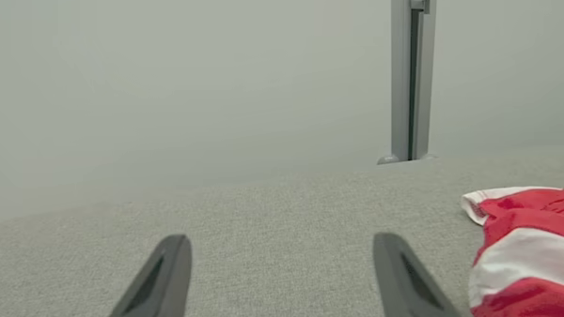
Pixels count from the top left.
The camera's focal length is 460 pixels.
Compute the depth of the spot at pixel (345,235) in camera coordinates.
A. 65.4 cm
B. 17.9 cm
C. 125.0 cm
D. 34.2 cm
D.
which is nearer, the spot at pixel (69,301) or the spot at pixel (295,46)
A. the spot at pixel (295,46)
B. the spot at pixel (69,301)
B.
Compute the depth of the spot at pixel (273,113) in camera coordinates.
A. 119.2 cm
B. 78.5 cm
B.
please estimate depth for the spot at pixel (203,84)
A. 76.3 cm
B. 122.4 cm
A.
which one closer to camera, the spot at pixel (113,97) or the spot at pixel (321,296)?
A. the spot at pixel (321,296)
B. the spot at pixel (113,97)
A.
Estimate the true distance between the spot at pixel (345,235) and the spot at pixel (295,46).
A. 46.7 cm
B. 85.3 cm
A.
